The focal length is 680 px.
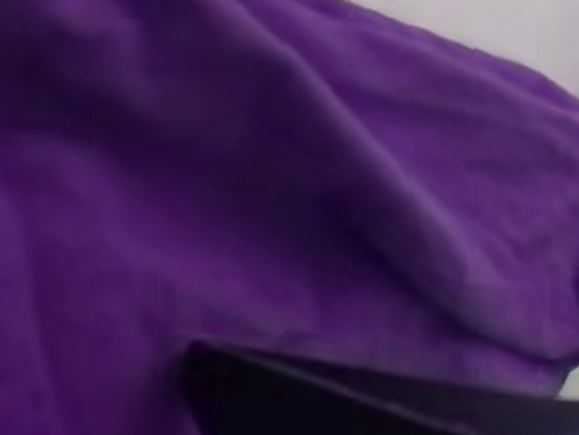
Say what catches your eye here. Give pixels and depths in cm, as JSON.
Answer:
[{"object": "t-shirt", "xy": [151, 174], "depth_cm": 12.7}]

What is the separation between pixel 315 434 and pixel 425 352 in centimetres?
15.5

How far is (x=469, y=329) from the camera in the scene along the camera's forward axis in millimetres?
252

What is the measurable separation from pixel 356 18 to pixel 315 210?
65 mm

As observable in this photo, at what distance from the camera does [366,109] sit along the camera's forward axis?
19.8 cm

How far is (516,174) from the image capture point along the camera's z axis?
27.7cm

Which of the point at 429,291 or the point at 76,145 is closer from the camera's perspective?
the point at 76,145

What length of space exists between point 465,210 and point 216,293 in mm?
130

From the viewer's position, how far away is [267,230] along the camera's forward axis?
15.8cm

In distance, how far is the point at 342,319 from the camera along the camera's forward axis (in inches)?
7.43

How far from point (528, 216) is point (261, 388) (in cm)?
22.0

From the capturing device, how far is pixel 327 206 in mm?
170

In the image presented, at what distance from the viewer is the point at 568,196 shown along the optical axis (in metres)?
0.32

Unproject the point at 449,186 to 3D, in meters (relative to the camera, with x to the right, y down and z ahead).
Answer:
(0.058, -0.010, 0.237)

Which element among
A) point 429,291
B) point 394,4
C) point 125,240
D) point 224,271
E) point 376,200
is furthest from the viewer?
point 394,4

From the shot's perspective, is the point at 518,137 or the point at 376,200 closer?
the point at 376,200

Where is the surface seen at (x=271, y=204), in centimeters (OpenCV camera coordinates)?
(-0.4, -0.3, 15.6)

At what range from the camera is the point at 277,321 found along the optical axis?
163 mm
